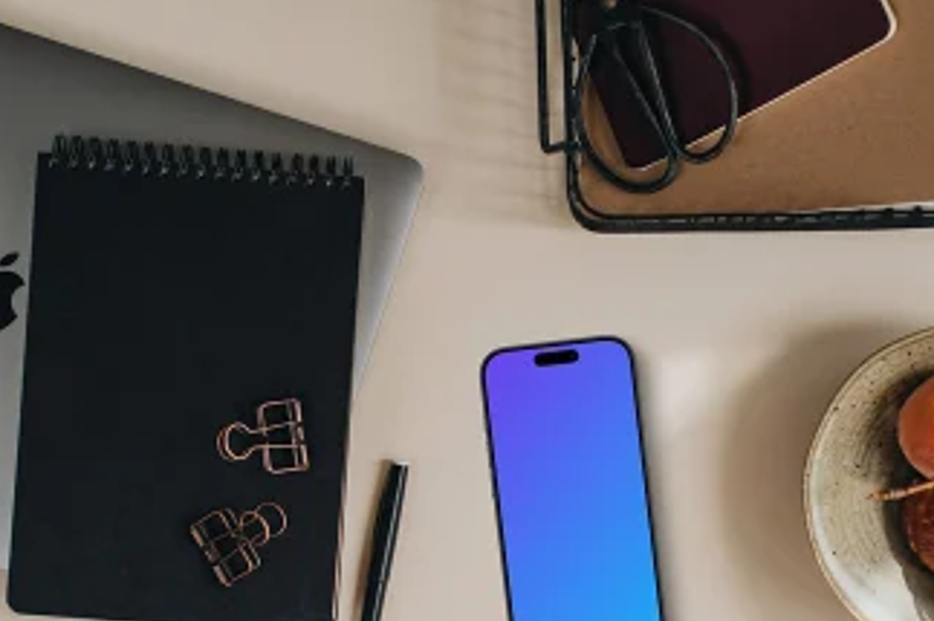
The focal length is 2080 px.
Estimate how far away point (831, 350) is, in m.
0.970
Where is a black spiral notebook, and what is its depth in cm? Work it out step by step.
Position in the image: (183, 371)
Endpoints: (172, 619), (200, 151)
Size in the image = sqrt((200 - 172)**2 + (619 - 151)**2) = 469 px
True size ~ 21.5 cm
Depth = focal length * true size / size in the image = 2080 * 21.5 / 469 = 95.4 cm
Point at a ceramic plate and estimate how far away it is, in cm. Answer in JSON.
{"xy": [880, 466], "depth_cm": 95.9}
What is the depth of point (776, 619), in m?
0.984
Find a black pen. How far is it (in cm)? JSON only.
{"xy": [374, 593], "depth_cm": 97.9}
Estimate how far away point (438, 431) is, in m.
0.982
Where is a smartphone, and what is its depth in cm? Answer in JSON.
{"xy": [573, 504], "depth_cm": 98.8}
